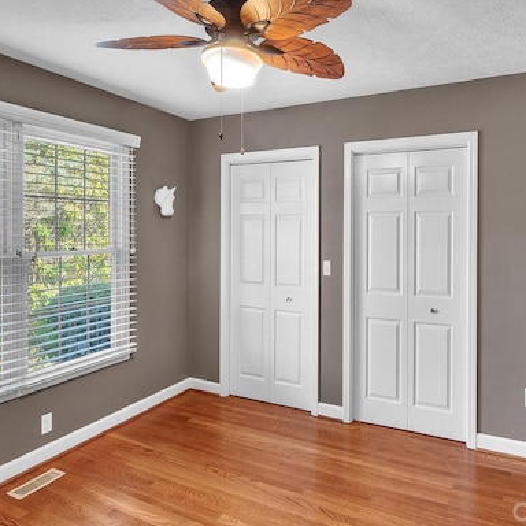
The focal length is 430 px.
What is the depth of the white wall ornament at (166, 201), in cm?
362.1
